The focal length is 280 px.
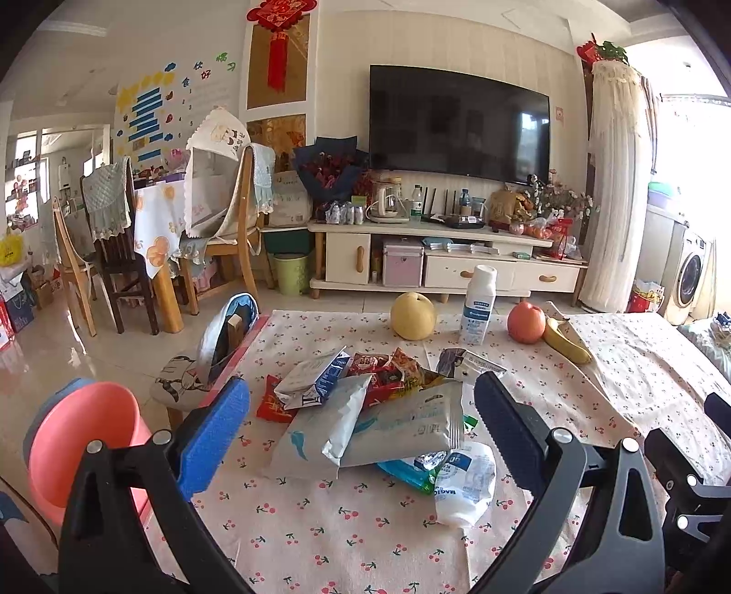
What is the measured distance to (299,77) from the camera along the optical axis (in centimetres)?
134.6

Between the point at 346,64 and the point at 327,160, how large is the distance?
71.2 cm

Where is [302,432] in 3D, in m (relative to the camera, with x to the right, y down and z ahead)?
(-0.058, 0.132, 0.249)

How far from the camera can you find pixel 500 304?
155.0 cm

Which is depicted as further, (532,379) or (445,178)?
(445,178)

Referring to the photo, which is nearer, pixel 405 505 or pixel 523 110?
pixel 405 505

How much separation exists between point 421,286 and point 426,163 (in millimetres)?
752

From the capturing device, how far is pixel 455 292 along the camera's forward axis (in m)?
1.552

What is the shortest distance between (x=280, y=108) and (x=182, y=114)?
0.858 meters

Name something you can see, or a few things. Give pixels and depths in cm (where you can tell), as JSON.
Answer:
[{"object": "yellow pear", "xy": [412, 316], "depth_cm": 45.5}, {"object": "cherry-print tablecloth", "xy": [347, 526], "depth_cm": 19.0}, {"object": "white pouch", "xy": [464, 480], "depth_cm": 21.6}, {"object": "pink bin", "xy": [78, 443]}, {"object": "white bottle", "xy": [478, 305], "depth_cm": 43.5}, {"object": "banana", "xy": [567, 341], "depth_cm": 40.5}]

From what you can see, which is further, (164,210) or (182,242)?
(182,242)

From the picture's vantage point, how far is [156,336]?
1219mm

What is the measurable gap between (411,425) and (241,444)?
193 mm

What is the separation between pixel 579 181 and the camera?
144.8 centimetres

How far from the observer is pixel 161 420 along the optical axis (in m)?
0.756

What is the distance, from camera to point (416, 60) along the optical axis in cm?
126.0

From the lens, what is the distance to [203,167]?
124.1 centimetres

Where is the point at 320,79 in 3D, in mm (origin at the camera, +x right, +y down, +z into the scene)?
(-255, -1381, 1356)
